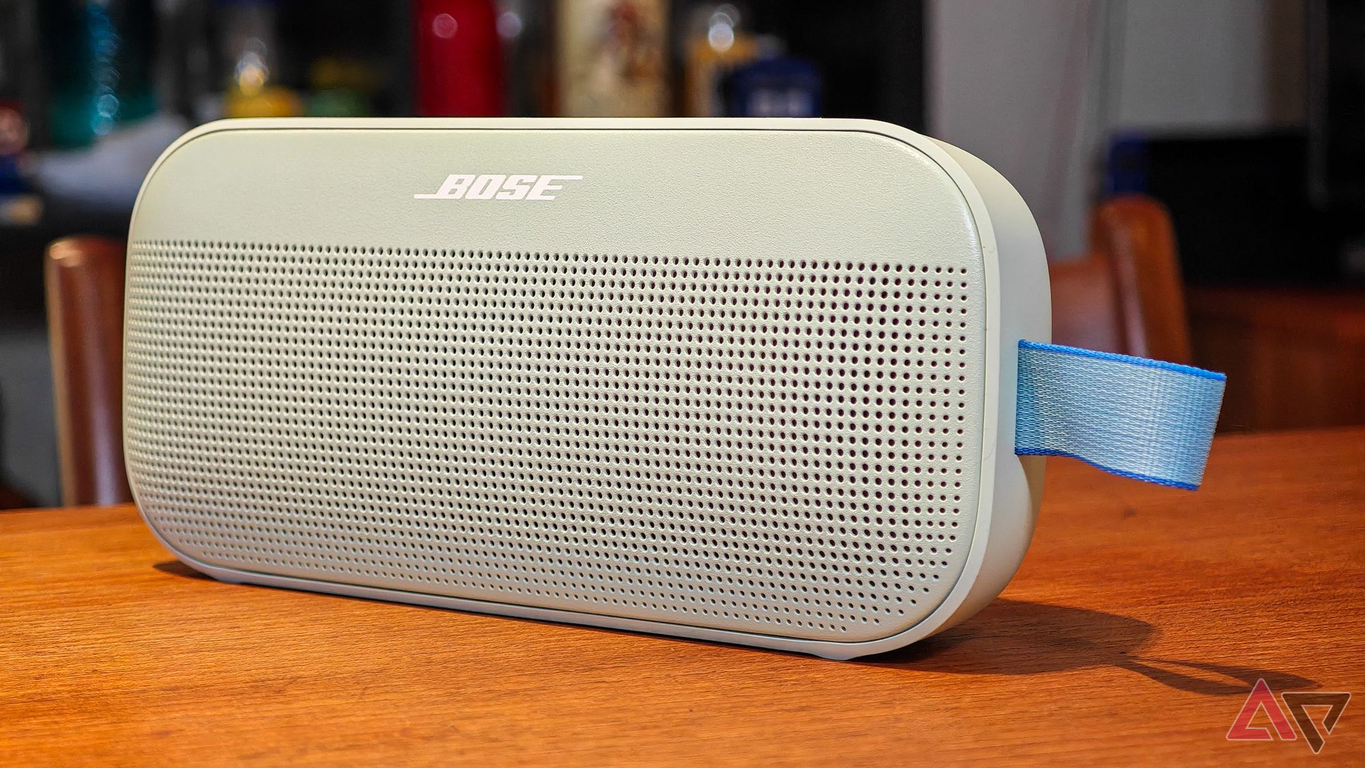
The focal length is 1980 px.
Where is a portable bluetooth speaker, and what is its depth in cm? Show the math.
Location: (615, 373)
Endpoints: (132, 340), (1213, 414)
Span in the image = √((1213 - 132)² + (414 - 340)²) = 1084 px
Real span ≈ 19.8 cm
Distance = focal length · real span / span in the image = 1980 · 19.8 / 1084 = 36.2 cm
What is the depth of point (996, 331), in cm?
33.7
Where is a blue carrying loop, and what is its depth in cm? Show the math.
Location: (1118, 413)
Endpoints: (1019, 391), (1211, 432)
Span in the image = √((1211 - 1019)² + (432 - 391)²) = 196 px
Real span ≈ 3.4 cm
Distance = focal length · real span / span in the image = 1980 · 3.4 / 196 = 34.3 cm
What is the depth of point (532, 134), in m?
0.375
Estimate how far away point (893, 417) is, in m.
0.342
